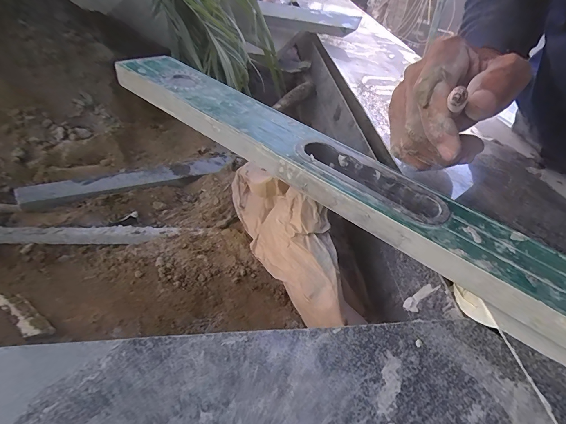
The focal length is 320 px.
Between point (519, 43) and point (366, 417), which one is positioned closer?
point (366, 417)

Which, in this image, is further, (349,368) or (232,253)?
(232,253)

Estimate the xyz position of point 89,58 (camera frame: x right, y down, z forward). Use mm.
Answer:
(-292, -235, 528)

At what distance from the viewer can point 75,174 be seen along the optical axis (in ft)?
1.36

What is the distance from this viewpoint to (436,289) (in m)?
0.24

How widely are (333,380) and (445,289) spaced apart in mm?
115

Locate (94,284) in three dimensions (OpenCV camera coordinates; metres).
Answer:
(-0.189, 0.074, 0.351)

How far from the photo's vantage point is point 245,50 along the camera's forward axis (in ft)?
1.74

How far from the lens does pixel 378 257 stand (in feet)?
1.08

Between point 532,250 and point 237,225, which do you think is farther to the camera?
point 237,225

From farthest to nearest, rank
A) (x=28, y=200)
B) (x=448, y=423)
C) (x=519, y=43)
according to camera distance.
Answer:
1. (x=28, y=200)
2. (x=519, y=43)
3. (x=448, y=423)

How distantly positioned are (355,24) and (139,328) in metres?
0.62

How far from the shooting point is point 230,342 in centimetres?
17.9

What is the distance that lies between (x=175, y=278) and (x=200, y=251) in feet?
0.12

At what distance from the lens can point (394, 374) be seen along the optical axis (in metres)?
0.17

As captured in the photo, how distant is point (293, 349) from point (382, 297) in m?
0.17

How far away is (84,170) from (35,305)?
170mm

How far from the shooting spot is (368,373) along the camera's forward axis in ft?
0.56

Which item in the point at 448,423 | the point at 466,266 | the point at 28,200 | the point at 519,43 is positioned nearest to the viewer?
the point at 448,423

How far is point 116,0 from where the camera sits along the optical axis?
1.900 ft

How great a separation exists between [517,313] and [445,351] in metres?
0.05

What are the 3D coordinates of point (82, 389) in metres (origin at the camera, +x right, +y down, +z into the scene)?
(-0.089, 0.080, 0.157)

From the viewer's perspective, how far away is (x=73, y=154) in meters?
0.44
